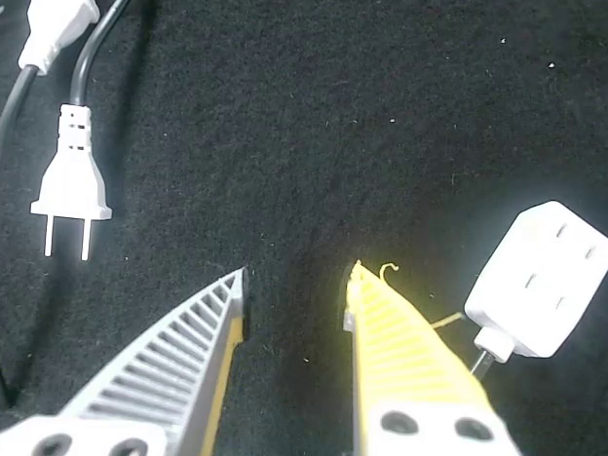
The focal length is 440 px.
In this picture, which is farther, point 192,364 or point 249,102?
point 249,102

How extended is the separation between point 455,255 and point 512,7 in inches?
4.50

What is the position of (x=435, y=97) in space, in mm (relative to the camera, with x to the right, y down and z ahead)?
(53, -53, 181)

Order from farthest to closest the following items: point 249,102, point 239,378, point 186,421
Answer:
1. point 249,102
2. point 239,378
3. point 186,421

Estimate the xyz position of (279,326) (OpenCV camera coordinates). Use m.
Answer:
(-0.009, 0.035, 0.157)

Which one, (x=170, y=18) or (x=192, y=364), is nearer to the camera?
(x=192, y=364)

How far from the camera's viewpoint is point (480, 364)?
157 mm

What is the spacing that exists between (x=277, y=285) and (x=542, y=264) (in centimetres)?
9.0

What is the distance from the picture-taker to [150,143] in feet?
0.548

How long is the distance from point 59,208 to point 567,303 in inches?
6.71

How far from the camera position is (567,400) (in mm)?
160

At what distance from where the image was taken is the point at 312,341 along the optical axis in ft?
0.516

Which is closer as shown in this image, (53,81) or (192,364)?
(192,364)

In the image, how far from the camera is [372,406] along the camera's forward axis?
83mm

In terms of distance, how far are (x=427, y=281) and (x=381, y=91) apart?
0.078 m

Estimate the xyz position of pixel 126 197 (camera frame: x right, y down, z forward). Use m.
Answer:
(-0.066, -0.011, 0.162)

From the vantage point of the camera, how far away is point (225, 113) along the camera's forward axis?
0.565 feet

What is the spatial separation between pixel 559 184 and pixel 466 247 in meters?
0.047

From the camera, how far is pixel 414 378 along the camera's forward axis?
0.300 ft

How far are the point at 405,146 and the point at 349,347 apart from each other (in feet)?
0.262

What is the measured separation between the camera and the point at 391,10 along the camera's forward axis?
188 millimetres

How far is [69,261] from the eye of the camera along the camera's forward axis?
15.5 cm

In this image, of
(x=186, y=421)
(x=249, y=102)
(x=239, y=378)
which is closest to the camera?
(x=186, y=421)
